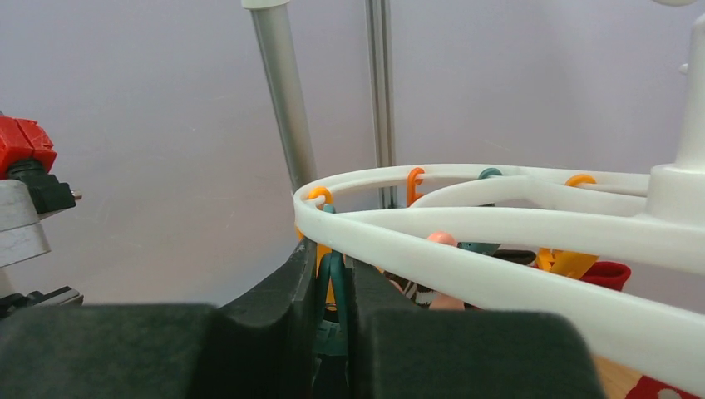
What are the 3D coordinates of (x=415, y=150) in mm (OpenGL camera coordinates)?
(134, 96, -725)

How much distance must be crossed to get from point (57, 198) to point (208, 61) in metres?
0.446

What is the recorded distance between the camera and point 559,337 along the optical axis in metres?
0.032

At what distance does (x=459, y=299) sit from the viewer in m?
0.099

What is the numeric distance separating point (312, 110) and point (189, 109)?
206 millimetres

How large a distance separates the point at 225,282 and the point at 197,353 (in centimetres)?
69.3

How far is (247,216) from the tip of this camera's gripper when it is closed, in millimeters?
529

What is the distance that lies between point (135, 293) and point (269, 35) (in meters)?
0.552

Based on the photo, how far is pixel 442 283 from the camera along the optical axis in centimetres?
9.9

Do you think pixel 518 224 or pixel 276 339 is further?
pixel 518 224

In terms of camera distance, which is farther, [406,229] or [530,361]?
[406,229]

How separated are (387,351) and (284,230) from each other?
0.693m

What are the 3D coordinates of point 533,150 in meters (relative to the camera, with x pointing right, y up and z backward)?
(0.267, 0.069, -0.515)

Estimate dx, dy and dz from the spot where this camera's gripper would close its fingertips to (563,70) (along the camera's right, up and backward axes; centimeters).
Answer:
(26.9, 17.6, -28.6)

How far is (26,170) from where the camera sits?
111 mm

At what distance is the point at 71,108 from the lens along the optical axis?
433 millimetres

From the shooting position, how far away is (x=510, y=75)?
49.1cm

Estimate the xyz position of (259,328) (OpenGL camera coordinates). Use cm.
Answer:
(-1.2, -1.7, -4.7)

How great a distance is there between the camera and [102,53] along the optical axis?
42.9cm

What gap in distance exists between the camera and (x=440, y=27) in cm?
55.1

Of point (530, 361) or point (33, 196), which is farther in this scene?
point (33, 196)

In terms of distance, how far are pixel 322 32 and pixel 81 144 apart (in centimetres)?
38.5

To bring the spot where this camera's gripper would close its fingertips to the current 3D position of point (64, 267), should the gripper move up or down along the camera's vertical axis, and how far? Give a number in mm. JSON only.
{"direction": "down", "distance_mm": 80}

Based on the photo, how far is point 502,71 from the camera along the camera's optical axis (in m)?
0.499

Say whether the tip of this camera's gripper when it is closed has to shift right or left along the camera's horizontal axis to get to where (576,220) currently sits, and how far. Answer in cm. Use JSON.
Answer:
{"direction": "right", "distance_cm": 8.1}

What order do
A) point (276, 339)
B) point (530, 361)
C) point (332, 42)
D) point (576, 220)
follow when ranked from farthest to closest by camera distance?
point (332, 42), point (576, 220), point (276, 339), point (530, 361)

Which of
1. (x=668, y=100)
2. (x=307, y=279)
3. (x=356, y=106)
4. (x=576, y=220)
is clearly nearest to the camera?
(x=307, y=279)
